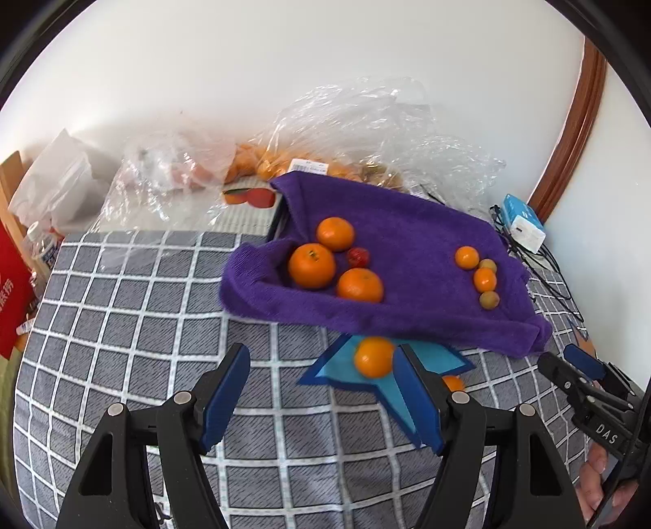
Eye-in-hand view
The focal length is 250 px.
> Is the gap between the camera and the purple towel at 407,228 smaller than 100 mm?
no
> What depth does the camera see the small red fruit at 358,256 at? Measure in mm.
Approximately 249 mm.
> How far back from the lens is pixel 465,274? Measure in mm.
Close to 289 mm.
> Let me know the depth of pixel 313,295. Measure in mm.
Somewhere near 190 mm.
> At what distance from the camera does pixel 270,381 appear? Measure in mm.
177 mm, roughly.
